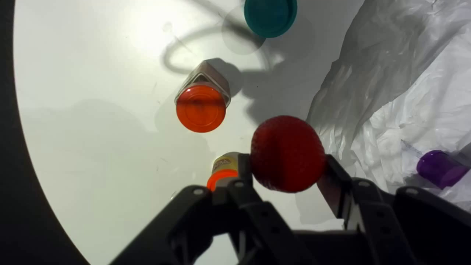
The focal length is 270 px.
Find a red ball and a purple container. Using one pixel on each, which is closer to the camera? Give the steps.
Red ball: pixel (287, 147), depth: about 15.2 cm
Purple container: pixel (439, 169), depth: about 36.6 cm
Depths: 15.2 < 36.6
Closer to the camera: red ball
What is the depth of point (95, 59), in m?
0.31
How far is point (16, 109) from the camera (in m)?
0.33
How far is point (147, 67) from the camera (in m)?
0.32
